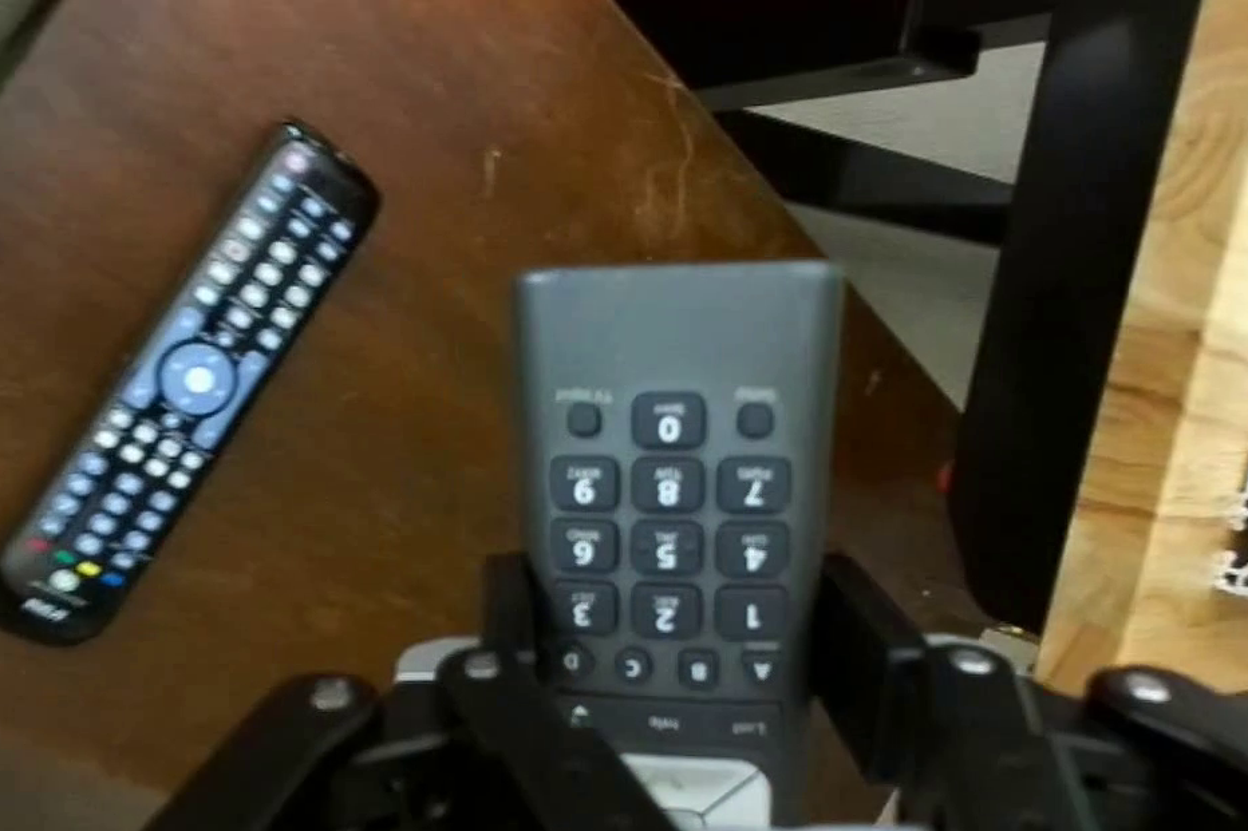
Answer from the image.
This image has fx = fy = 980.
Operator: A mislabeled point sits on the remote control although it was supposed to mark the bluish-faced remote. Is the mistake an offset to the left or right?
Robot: right
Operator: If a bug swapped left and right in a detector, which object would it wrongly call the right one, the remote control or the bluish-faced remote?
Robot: the bluish-faced remote
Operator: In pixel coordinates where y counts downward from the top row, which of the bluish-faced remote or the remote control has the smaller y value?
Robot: the bluish-faced remote
